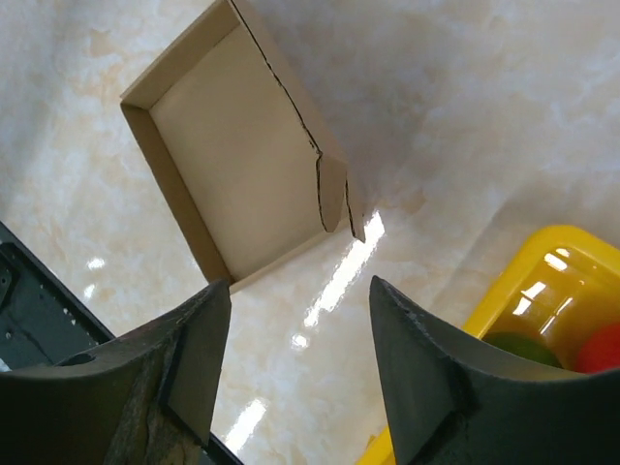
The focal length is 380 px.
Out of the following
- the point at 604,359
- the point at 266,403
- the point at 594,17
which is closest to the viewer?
the point at 604,359

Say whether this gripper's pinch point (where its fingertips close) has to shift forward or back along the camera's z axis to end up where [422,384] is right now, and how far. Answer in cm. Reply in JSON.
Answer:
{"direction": "back", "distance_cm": 6.5}

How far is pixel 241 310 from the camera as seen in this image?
337mm

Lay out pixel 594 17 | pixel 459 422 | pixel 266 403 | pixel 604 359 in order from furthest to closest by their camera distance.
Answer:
1. pixel 266 403
2. pixel 594 17
3. pixel 604 359
4. pixel 459 422

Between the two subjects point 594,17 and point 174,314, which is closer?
point 174,314

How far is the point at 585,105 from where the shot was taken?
0.240m

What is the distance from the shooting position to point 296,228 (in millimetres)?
314

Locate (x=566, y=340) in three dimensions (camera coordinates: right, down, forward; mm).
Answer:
(169, 69, 248)

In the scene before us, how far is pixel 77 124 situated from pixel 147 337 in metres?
0.399

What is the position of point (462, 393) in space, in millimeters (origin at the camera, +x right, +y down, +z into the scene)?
(26, 27, 64)

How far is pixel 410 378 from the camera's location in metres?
0.093

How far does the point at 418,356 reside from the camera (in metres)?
0.087

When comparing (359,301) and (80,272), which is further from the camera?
(80,272)

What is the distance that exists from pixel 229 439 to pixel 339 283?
0.606ft

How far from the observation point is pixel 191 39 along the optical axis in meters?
0.311

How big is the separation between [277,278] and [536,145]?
0.706 feet

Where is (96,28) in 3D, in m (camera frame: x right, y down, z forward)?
(-0.217, -0.211, 0.382)

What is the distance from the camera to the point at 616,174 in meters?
0.236

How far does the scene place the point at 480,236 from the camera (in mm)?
266

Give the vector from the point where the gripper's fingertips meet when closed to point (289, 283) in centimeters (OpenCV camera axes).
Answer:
(-1.4, 2.0, 17.0)

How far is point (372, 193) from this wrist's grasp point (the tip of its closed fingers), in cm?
16.0

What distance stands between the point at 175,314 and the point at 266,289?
0.735 feet

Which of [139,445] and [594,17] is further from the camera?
[594,17]

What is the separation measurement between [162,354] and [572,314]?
26.4 cm

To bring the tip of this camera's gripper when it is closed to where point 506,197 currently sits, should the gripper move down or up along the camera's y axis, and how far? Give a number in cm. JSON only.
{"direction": "up", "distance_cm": 4.7}

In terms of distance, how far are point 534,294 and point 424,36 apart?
196 mm

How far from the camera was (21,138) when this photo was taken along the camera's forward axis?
16.86 inches
